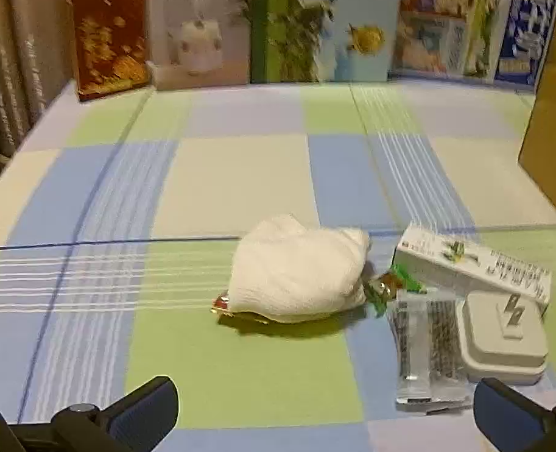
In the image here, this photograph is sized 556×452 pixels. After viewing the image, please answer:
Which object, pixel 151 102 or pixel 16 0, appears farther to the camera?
pixel 16 0

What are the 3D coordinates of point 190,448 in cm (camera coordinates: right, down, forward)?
(-5.3, 12.5, 23.5)

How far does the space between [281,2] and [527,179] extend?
381mm

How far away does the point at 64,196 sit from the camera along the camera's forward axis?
42.8cm

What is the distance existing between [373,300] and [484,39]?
1.750 ft

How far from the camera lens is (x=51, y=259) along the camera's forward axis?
0.359 metres

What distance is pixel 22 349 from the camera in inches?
11.22

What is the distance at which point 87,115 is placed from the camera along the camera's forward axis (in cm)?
56.5

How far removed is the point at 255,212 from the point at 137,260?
4.42 inches

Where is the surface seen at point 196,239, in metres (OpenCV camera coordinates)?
(-0.069, 0.010, 0.380)

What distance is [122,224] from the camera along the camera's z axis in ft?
1.294

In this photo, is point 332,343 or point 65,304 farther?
point 65,304

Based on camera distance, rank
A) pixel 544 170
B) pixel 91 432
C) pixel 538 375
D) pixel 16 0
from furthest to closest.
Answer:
pixel 16 0 > pixel 544 170 > pixel 538 375 > pixel 91 432

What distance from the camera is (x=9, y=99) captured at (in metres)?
1.399

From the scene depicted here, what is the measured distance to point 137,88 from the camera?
0.620m

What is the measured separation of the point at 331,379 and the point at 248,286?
0.259ft

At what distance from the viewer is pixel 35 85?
142.3 centimetres
